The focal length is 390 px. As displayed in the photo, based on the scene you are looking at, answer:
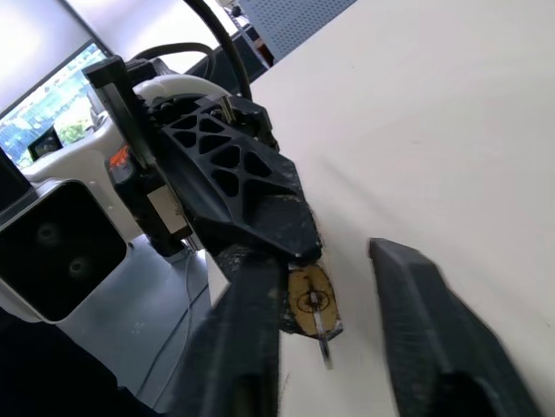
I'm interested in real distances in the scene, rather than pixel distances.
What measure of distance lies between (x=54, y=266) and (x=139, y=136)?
0.064 meters

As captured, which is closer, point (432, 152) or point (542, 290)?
point (542, 290)

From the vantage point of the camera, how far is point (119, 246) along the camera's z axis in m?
0.167

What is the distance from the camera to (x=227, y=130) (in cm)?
11.4

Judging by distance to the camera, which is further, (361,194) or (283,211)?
(361,194)

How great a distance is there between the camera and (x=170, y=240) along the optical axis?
16.0 cm

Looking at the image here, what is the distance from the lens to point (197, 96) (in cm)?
15.2

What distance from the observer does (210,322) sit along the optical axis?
0.070 meters

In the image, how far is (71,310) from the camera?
0.156 meters

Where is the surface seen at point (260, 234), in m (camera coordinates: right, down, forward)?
(-0.004, 0.006, 0.086)

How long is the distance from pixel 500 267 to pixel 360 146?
0.523 feet

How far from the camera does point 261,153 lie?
0.337ft

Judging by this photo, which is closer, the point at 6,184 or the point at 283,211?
the point at 283,211

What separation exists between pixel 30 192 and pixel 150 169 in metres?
0.051

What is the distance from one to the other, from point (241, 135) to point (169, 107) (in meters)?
0.047

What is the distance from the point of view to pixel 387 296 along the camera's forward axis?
0.266 ft

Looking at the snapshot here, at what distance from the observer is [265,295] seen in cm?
7.4

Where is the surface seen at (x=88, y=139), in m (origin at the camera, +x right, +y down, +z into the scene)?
(-0.076, -0.027, 0.158)

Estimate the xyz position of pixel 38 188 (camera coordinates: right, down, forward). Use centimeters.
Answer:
(-9.1, -0.8, 14.9)

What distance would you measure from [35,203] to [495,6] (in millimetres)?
377

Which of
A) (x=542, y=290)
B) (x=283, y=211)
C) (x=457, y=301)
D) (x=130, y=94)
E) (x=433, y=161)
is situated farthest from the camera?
(x=433, y=161)

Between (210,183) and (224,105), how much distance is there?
2.16 inches

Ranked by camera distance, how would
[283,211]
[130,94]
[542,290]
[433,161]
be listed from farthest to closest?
[433,161], [542,290], [130,94], [283,211]
